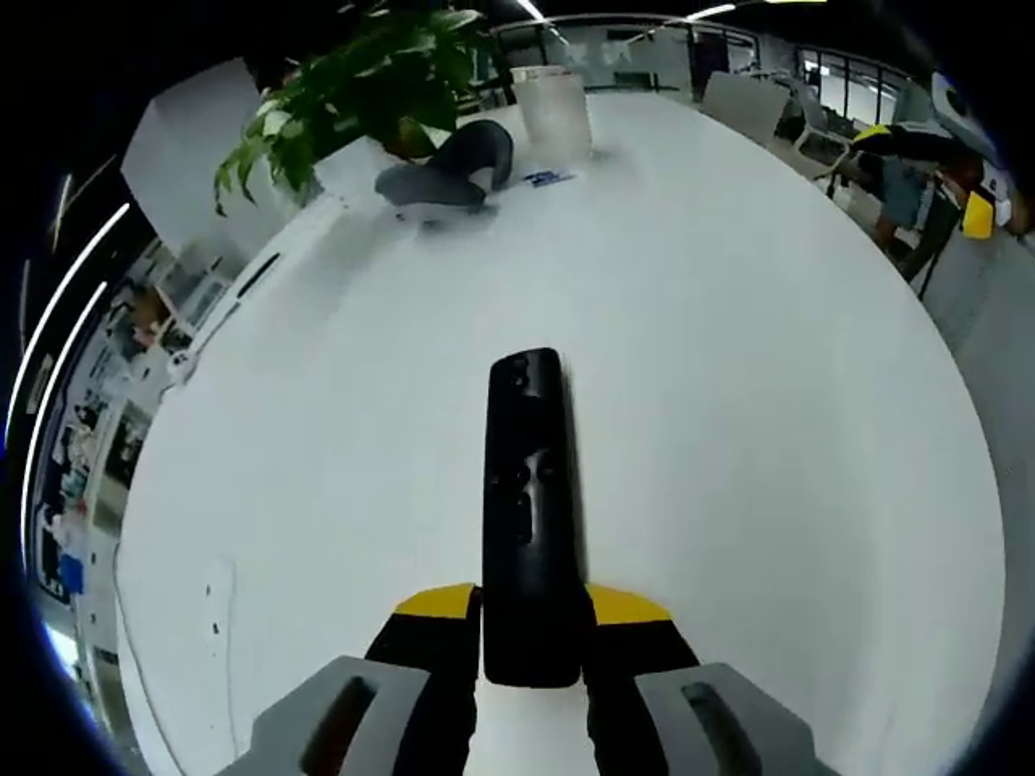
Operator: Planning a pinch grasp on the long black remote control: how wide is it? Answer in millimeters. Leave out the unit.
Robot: 38
